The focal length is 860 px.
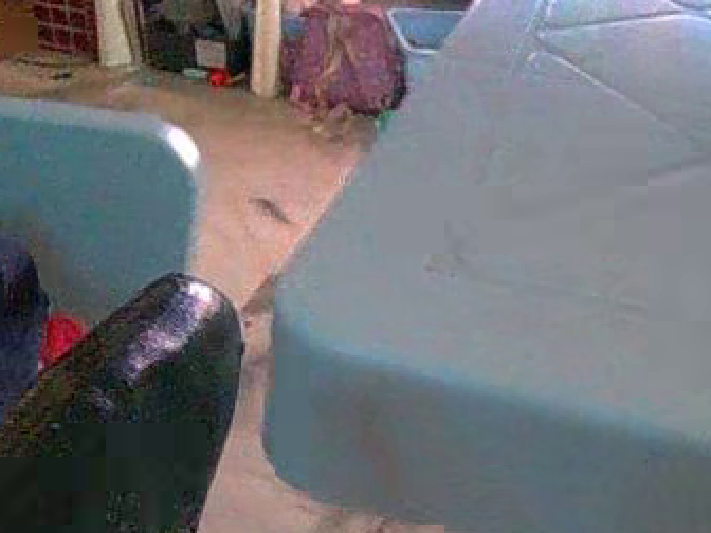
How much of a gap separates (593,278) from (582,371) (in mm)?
35

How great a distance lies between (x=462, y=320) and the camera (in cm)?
16.4

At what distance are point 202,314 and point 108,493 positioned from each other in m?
0.03

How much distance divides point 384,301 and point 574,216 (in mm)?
64

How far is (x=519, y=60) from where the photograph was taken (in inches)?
11.19

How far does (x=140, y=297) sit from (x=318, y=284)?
7.0 centimetres

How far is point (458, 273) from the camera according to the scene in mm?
179

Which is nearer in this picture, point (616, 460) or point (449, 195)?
point (616, 460)

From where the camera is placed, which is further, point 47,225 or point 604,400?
point 47,225

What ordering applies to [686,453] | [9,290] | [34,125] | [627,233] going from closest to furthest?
[686,453] < [627,233] < [9,290] < [34,125]

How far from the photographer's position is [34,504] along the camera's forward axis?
6.4 centimetres

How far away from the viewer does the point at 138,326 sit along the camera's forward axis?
9.0 cm

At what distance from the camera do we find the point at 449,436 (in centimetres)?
15.2

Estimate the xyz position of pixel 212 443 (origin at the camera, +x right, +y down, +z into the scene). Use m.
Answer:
(-0.016, 0.020, 0.098)

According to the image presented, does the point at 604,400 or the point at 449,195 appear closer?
the point at 604,400

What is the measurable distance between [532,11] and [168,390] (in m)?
0.28

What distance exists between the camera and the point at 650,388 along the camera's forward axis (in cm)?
15.3

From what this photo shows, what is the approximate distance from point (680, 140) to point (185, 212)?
0.958ft

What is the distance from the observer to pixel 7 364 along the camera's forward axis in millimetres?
329

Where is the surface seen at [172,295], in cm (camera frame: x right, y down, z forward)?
(-2.0, 0.3, 10.0)

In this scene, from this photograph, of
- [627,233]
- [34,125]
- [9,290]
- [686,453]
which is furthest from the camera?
[34,125]

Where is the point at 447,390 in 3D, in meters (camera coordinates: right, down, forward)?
(0.016, 0.022, 0.151)

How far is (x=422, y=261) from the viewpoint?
0.18m
